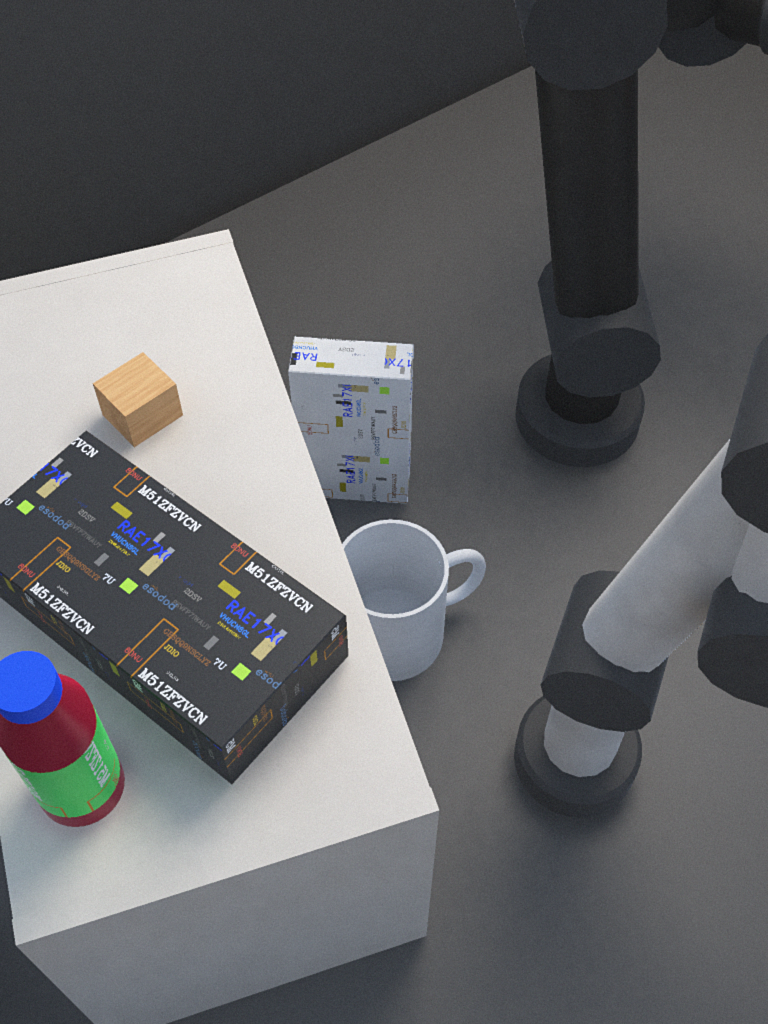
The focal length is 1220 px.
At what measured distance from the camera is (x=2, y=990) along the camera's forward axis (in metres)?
0.83

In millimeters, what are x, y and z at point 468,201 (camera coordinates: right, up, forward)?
(87, 321, 1257)

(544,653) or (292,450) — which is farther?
(544,653)

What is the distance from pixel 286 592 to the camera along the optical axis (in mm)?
655

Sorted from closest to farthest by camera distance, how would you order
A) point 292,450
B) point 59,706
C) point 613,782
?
point 59,706
point 292,450
point 613,782

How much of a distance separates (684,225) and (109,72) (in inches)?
22.84

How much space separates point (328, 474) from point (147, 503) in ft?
1.14

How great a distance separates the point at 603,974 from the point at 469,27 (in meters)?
0.96

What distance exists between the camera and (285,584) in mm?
658

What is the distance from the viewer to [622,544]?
3.367 feet

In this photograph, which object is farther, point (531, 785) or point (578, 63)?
point (531, 785)

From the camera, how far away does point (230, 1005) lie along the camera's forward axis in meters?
0.82

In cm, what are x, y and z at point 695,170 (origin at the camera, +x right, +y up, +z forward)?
(32.9, 36.0, 128.2)

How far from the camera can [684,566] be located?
625 millimetres

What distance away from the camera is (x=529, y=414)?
3.475ft

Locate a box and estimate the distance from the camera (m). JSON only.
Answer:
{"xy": [355, 415], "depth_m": 0.952}

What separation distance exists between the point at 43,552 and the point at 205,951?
0.828 ft

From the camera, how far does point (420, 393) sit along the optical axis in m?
1.12
